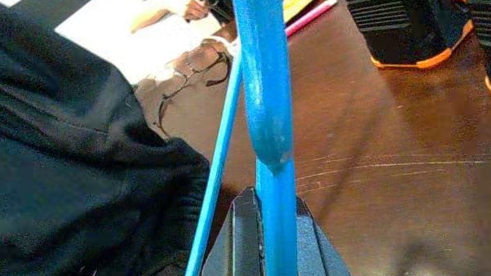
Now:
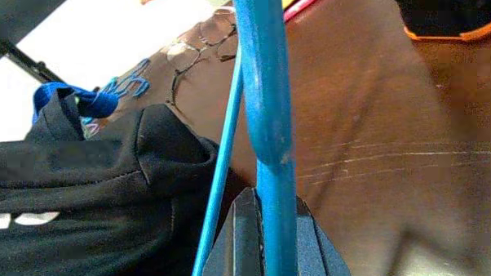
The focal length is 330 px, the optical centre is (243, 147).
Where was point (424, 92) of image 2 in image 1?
[388, 112]
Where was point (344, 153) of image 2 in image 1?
[318, 167]
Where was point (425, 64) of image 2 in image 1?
[388, 88]
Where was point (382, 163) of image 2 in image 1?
[352, 175]
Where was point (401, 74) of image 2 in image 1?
[369, 97]
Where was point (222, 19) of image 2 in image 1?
[209, 47]
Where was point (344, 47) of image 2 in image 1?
[319, 74]
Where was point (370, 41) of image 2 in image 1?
[342, 68]
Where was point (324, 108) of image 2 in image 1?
[301, 127]
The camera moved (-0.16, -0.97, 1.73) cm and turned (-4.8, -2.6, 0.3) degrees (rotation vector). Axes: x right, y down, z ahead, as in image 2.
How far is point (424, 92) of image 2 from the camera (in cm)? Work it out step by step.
In image 1: (388, 112)
Lens distortion: small
Without the rotation = (388, 112) rotated by (4.8, 2.6, -0.3) degrees = (408, 82)
Shift in x = 408 - 424 = -16 px
Pixels from centre = 408 - 243 = 165 px
Depth = (focal length * move right - pixels from centre * move ahead) / shift = (330 * (-0.16) - 165 * 1.73) / (-16) = (-52.8 - 285.45) / (-16) = -338.25 / (-16) = 21.1 cm
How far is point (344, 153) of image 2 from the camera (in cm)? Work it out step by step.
In image 1: (318, 167)
Lens distortion: small
Without the rotation = (318, 167) rotated by (4.8, 2.6, -0.3) degrees = (334, 139)
Shift in y = 139 - 153 = -14 px
Pixels from centre = 139 - 147 = -8 px
Depth = (focal length * move down - pixels from centre * move ahead) / shift = (330 * (-0.97) - (-8) * 1.73) / (-14) = (-320.1 - (-13.84)) / (-14) = -306.26 / (-14) = 21.9 cm
